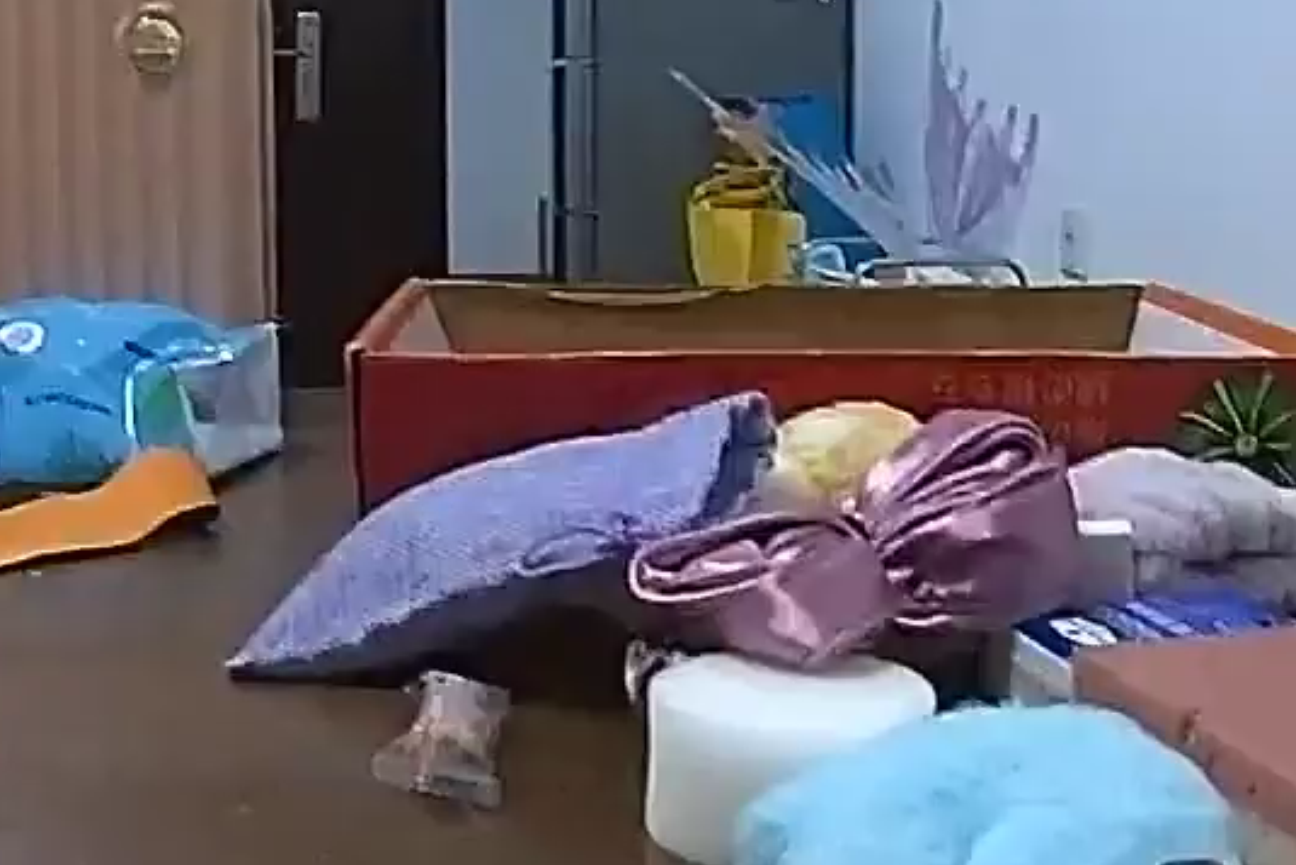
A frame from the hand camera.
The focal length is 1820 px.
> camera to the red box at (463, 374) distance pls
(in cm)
53.3 cm
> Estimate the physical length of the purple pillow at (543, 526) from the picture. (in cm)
13.8 cm
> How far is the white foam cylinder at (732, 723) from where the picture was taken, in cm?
34.1 cm
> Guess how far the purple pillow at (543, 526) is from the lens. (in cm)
43.0 cm
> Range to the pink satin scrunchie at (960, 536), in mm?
412 mm
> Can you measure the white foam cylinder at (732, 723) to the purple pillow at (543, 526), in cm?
10.2 cm
